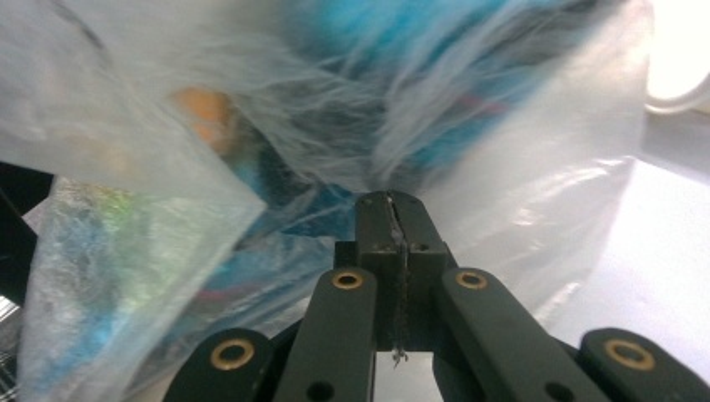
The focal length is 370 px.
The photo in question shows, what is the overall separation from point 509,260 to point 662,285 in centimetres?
5.7

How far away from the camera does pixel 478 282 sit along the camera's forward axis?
2.71 inches

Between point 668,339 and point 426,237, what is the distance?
112 millimetres

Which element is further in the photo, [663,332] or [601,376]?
[663,332]

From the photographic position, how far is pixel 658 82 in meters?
0.147

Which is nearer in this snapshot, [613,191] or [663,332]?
[663,332]

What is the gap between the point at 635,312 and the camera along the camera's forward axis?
132 millimetres

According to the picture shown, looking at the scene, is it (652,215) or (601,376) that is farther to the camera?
(652,215)

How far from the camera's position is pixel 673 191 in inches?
5.95

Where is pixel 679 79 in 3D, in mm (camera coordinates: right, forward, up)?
(126, 140, 47)

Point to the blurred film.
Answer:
[503, 183]

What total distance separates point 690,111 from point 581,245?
92 mm

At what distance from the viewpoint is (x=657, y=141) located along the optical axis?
6.50 inches

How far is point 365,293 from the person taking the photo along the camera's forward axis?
0.065 meters

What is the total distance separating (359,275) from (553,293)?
0.107m

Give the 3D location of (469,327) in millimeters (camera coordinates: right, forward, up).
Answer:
(18, 57, -20)

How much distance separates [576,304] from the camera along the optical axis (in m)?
0.139

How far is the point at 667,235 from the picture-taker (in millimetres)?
143
